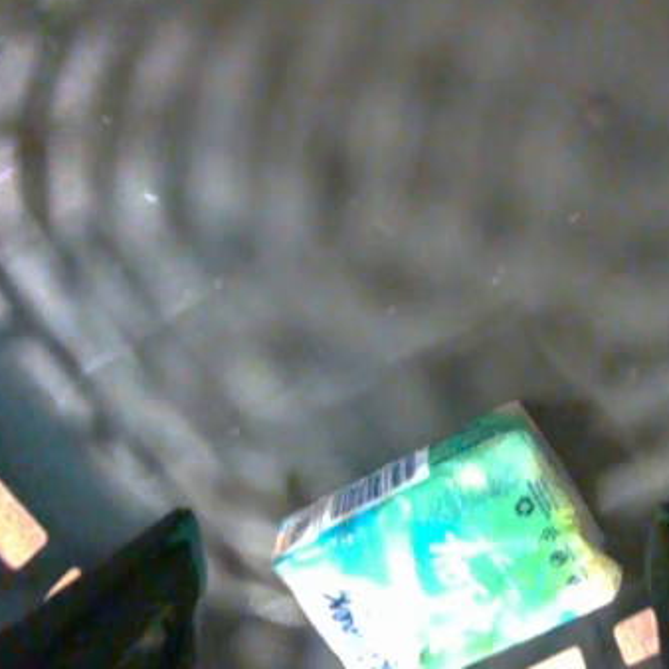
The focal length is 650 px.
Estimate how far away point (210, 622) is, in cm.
19.7
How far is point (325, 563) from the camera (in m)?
0.16
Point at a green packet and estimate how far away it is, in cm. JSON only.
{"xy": [440, 561], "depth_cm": 15.8}
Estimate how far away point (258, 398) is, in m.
0.18
